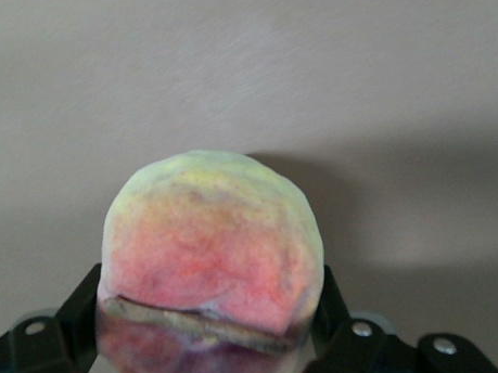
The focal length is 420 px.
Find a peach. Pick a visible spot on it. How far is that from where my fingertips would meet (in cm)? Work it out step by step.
Where the fingertips would meet: at (214, 282), depth ≈ 16.4 cm
Peach: at (212, 277), depth ≈ 11.1 cm
Forward = object depth - fingertip depth = 11.1 - 16.4 = -5.3 cm
Right of the fingertips ≈ 0.3 cm
Down from the fingertips ≈ -2.1 cm
Straight-line distance = √(forward² + right² + down²) = √((-5.3)² + 0.3² + (-2.1)²) = 5.7 cm
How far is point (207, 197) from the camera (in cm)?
11.6
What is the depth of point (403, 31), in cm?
16.2
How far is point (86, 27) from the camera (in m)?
0.194
